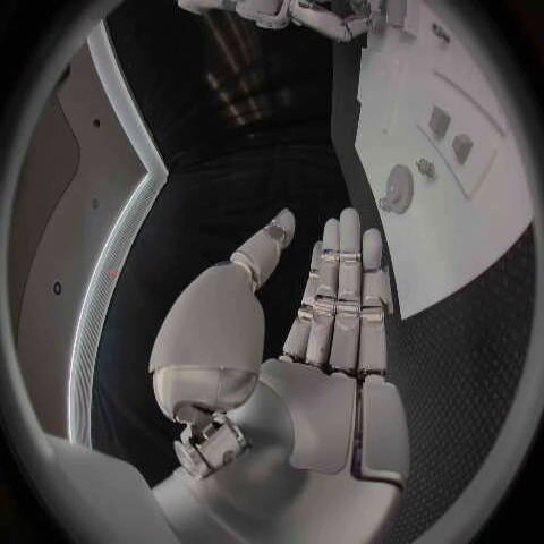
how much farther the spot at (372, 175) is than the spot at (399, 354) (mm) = 63
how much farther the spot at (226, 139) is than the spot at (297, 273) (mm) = 376
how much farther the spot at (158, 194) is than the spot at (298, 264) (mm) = 500
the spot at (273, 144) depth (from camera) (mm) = 1085
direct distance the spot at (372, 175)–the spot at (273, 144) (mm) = 1084
